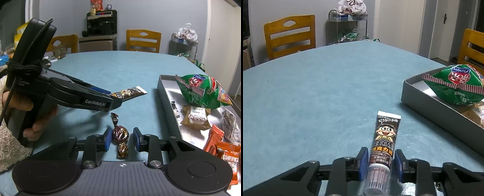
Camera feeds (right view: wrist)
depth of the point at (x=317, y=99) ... 0.26 m
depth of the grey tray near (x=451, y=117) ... 0.18 m
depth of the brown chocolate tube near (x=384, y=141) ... 0.16 m
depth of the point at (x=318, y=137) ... 0.19 m
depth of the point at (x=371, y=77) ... 0.34 m
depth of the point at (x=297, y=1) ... 1.09 m
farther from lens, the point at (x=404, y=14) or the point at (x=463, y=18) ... The point at (x=463, y=18)
